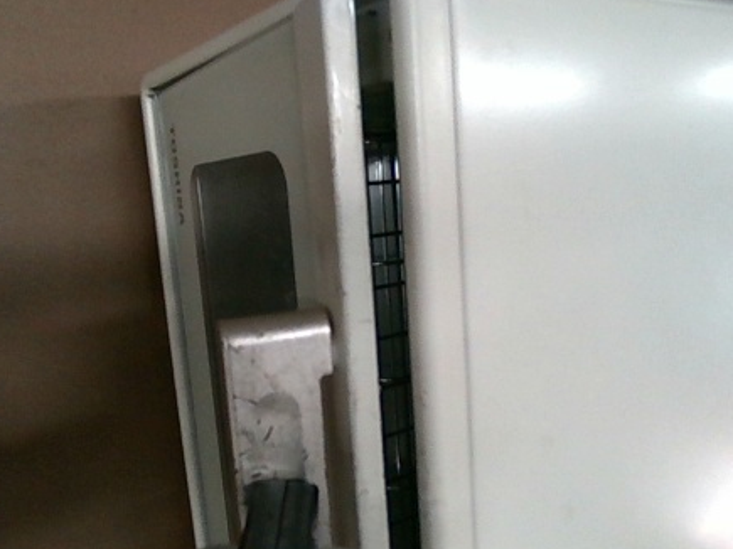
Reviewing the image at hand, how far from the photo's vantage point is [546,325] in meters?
0.172

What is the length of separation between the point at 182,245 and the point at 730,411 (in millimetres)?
219

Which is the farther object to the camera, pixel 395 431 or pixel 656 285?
pixel 656 285

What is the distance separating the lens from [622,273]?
19.0cm

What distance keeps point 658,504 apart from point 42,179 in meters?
0.276

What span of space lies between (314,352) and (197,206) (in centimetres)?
11.8

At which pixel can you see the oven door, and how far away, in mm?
(241, 243), 244 mm

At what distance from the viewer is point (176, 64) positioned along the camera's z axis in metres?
0.239

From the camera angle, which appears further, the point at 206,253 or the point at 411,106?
the point at 206,253

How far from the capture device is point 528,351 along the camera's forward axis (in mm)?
169

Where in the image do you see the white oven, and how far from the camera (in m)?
[599, 302], 0.185 m

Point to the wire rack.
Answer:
(379,302)

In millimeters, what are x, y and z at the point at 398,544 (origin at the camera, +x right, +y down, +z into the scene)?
(8, 68, 162)

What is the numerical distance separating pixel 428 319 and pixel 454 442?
0.104 feet

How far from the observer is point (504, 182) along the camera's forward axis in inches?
6.22

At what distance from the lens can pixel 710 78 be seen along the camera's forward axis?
0.210m

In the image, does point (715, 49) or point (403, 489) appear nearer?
point (403, 489)

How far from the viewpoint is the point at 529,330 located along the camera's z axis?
16.8cm

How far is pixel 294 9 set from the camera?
16.5 cm

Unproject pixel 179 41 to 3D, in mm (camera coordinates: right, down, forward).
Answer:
(-92, -114, 315)
